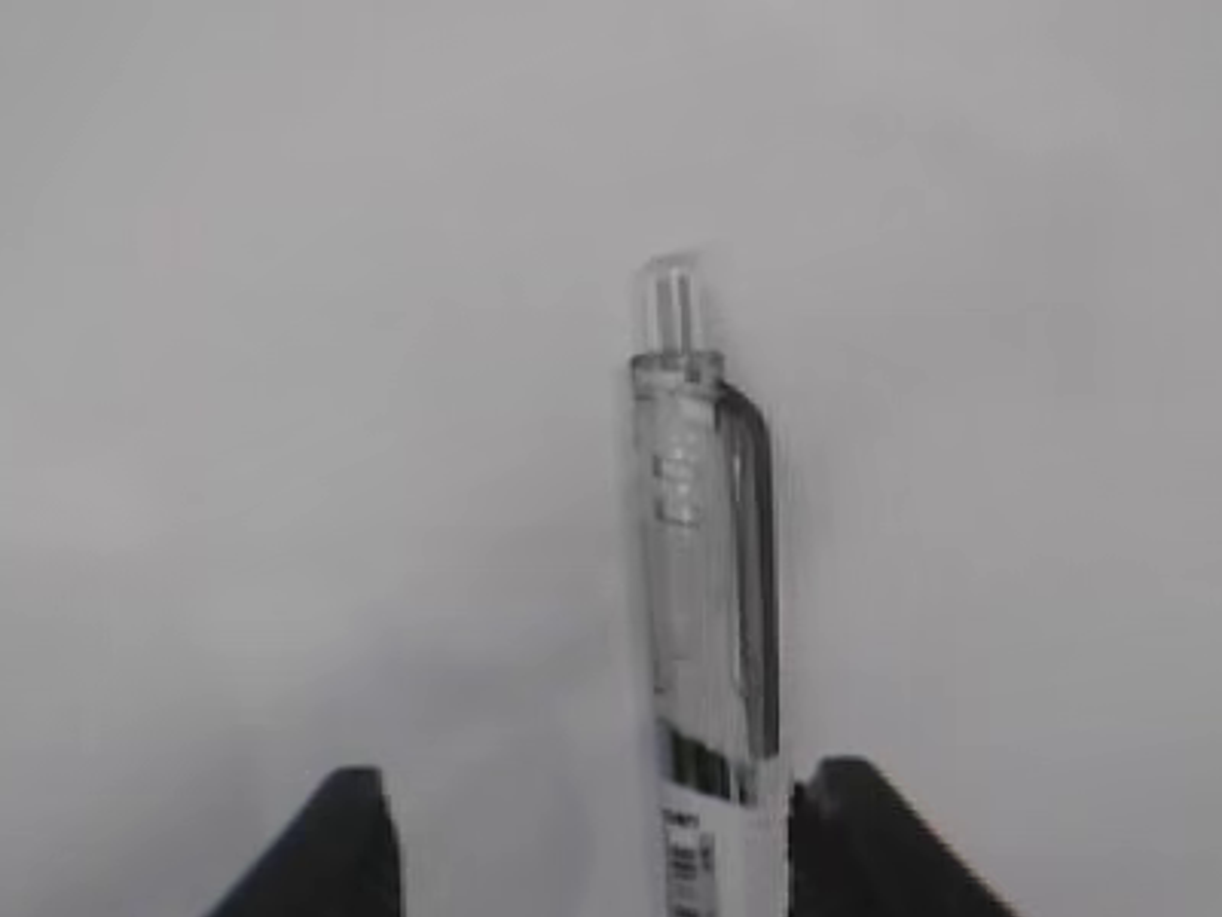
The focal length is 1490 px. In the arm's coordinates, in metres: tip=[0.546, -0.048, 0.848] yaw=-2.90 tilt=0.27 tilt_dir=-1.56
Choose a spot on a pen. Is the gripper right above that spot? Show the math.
Pen: at (704, 487)
Where the gripper would land: (547, 612)
Gap right in the image ≈ 0.018 m
Gap up in the image ≈ 0.016 m
Image right, in the arm's axes = (cos(yaw), sin(yaw)) = (cos(-2.90), sin(-2.90)) = (-0.971, -0.239)
Image up, in the arm's axes = (-sin(yaw), cos(yaw)) = (0.239, -0.971)
Move = gap right × image right + gap up × image up = 0.018 × (-0.971, -0.239) + 0.016 × (0.239, -0.971) = (-0.014, -0.020) m
Goal = tip + move = (0.546, -0.048) + (-0.014, -0.020) = (0.532, -0.068) m
Distance to move = √((-0.014)² + (-0.020)²) = 0.024 m
Lined up (within 0.02 m)? 0.024 ≥ 0.02, so no
